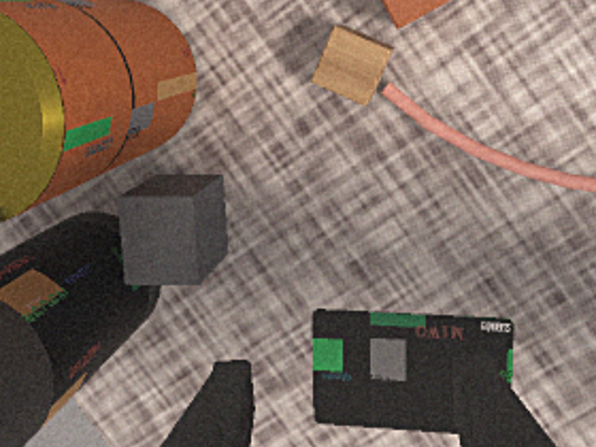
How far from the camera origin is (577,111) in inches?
11.70

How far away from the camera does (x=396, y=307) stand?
33.5 cm

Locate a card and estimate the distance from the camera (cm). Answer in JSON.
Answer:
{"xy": [399, 367], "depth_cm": 34.1}

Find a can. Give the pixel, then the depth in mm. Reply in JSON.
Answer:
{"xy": [13, 98], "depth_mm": 209}

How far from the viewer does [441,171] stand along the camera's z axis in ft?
1.03

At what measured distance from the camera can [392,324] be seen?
336 millimetres

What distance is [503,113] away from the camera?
0.30 metres

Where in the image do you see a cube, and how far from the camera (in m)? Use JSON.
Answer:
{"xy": [352, 64], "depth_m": 0.286}

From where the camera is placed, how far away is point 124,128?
255 mm

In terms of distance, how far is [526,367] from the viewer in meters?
0.33
